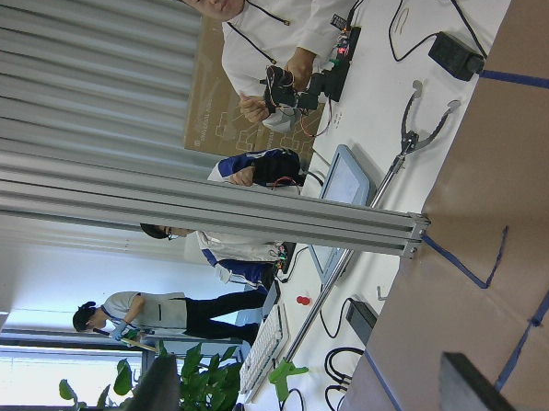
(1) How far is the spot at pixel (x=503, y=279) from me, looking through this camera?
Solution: About 49.7 cm.
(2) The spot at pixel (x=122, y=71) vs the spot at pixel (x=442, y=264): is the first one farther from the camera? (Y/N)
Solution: Y.
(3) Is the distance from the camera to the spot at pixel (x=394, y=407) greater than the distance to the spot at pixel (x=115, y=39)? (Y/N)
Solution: N.
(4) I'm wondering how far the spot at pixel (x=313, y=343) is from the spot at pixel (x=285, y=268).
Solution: About 31.4 cm, straight-line.
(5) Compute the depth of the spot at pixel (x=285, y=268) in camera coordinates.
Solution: I'd say 136.6 cm.
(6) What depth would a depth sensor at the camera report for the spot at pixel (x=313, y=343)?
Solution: About 110.0 cm from the camera.
